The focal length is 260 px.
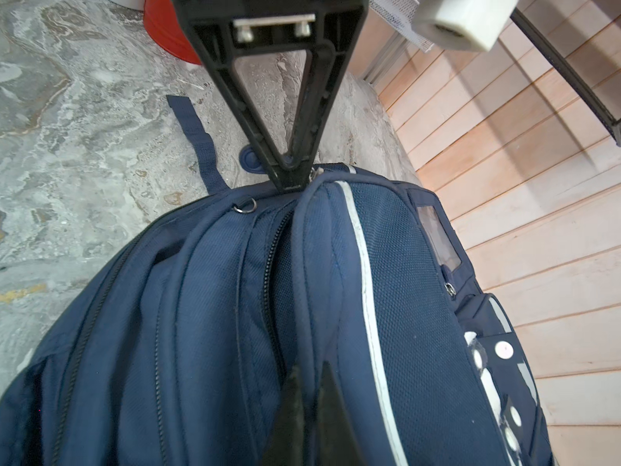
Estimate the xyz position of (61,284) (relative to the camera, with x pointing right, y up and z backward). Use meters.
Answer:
(-0.163, -0.032, -0.168)

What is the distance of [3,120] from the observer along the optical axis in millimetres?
189

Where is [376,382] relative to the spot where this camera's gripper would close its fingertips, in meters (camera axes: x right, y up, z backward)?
(0.031, -0.013, -0.020)

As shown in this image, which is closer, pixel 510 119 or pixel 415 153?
pixel 510 119

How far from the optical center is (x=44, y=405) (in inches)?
4.42

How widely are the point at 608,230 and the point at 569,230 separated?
4.0cm

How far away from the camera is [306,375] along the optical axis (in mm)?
84

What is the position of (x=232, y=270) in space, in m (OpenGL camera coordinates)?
(-0.036, -0.016, -0.121)

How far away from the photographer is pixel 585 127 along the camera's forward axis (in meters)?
0.415

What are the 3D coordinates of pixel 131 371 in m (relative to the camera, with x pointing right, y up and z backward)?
(-0.074, -0.054, -0.108)

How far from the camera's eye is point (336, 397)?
0.076 meters

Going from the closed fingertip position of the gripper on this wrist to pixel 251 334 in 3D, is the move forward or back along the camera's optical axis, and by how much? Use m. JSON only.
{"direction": "forward", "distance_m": 0.019}

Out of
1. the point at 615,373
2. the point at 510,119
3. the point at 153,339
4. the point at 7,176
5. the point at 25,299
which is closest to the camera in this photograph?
the point at 153,339

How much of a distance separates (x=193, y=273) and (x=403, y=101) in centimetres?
68.8

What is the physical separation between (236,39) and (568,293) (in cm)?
57.4

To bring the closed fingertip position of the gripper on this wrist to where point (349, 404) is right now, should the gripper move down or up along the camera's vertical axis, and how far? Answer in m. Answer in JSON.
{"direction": "down", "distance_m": 0.021}

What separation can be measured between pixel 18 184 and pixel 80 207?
0.037m

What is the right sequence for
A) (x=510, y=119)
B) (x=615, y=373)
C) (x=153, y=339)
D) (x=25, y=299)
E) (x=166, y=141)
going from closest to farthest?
(x=153, y=339), (x=25, y=299), (x=166, y=141), (x=615, y=373), (x=510, y=119)

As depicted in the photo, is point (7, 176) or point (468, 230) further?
point (468, 230)

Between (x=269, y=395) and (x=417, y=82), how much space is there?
0.711m

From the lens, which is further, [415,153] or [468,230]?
[415,153]

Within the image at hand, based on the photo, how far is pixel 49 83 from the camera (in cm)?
21.8

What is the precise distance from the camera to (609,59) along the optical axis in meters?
0.395

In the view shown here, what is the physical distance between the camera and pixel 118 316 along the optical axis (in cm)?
11.3

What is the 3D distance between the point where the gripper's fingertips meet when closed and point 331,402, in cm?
2.4

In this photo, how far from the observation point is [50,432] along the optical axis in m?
0.106

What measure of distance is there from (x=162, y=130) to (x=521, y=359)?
1.330ft
